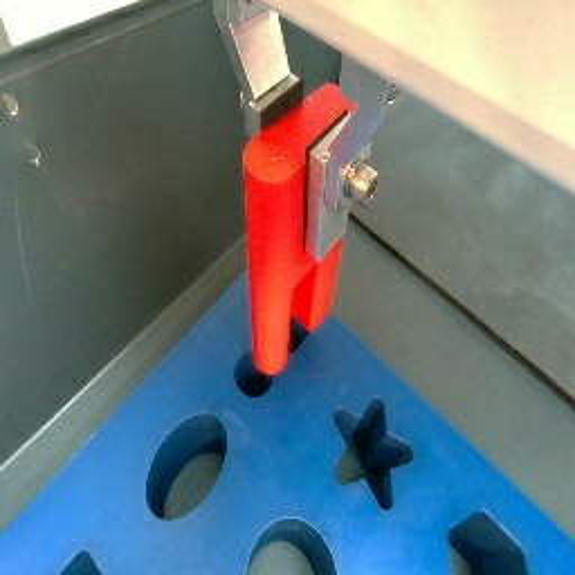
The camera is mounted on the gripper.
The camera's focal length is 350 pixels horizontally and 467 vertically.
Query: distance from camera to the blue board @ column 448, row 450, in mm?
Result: 195 millimeters
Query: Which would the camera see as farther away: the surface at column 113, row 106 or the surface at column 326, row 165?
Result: the surface at column 113, row 106
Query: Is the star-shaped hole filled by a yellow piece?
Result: No, it is empty.
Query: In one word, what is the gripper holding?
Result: Block
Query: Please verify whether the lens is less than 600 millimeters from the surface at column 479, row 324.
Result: yes
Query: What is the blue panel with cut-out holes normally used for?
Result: It is used for sorting shapes by fitting each piece through its matching hole.
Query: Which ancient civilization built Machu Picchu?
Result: The Inca
